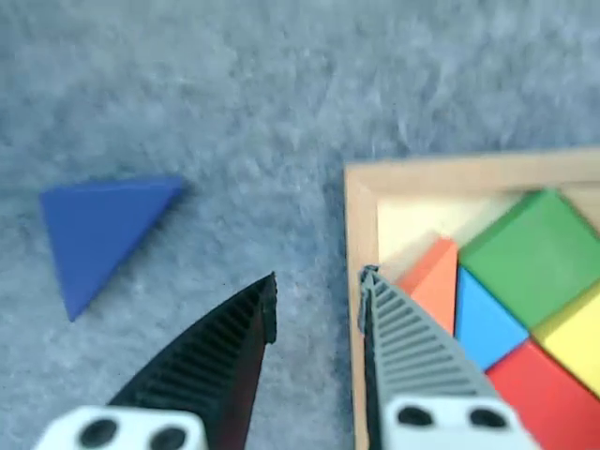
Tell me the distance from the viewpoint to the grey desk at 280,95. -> Roughly 13.1 centimeters
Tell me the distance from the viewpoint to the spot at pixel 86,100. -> Roughly 13.4 centimeters
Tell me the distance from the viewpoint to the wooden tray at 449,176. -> Roughly 12.8 centimeters
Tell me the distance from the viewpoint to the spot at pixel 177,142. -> Roughly 13.6 centimeters
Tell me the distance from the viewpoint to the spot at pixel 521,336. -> Roughly 13.9 centimeters
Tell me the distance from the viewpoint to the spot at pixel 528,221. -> Roughly 12.8 centimeters
